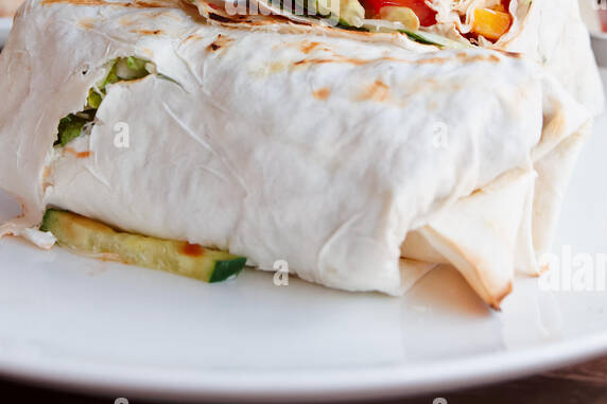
need distance the grilled lavash wrap at pixel (281, 137) to the white round plate at pixel (264, 335)
A rough figure will do.
53 mm

